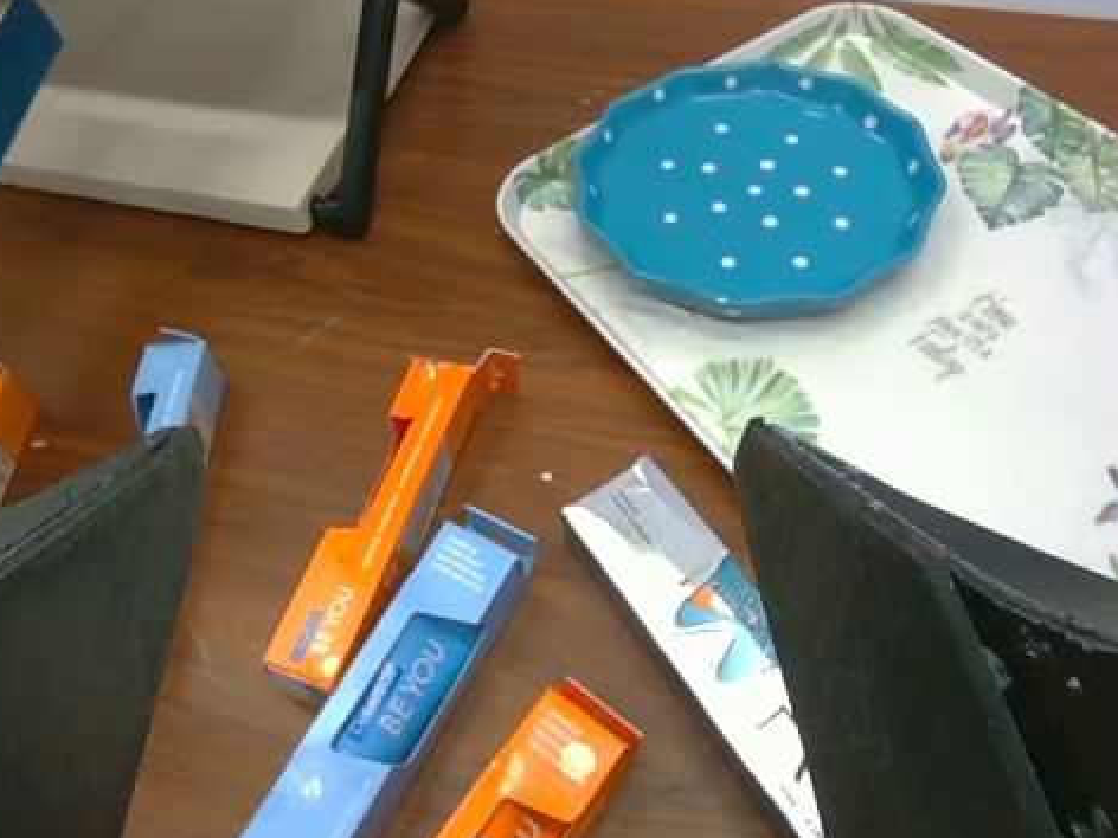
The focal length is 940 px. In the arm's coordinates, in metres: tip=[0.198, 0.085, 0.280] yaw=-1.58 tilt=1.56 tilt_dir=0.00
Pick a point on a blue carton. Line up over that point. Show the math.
Blue carton: pixel (328, 808)
Where the gripper would land: (566, 793)
Offset right in the picture: about -0.087 m
Offset up in the picture: about -0.003 m
Picture right, in the arm's axes = (cos(yaw), sin(yaw)) = (cos(-1.58), sin(-1.58)) = (-0.009, -1.000)
Picture up, in the arm's axes = (-sin(yaw), cos(yaw)) = (1.000, -0.009)
Move = offset right * picture right + offset up * picture up = -0.087 * (-0.009, -1.000) + (-0.003) * (1.000, -0.009) = (-0.002, 0.087) m
Goal = tip + move = (0.198, 0.085) + (-0.002, 0.087) = (0.196, 0.172) m
Length of the move = sqrt((-0.002)^2 + 0.087^2) = 0.087 m
Lined up before moving (within 0.02 m)? 0.087 >= 0.02, so no
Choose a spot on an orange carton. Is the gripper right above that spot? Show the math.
Orange carton: pixel (358, 564)
Where the gripper would land: (566, 793)
Offset right in the picture: about -0.082 m
Offset up in the picture: about 0.090 m
Picture right, in the arm's axes = (cos(yaw), sin(yaw)) = (cos(-1.58), sin(-1.58)) = (-0.009, -1.000)
Picture up, in the arm's axes = (-sin(yaw), cos(yaw)) = (1.000, -0.009)
Move = offset right * picture right + offset up * picture up = -0.082 * (-0.009, -1.000) + 0.090 * (1.000, -0.009) = (0.091, 0.081) m
Goal = tip + move = (0.198, 0.085) + (0.091, 0.081) = (0.289, 0.166) m
Length of the move = sqrt(0.091^2 + 0.081^2) = 0.122 m
Lined up (within 0.02 m)? 0.122 >= 0.02, so no
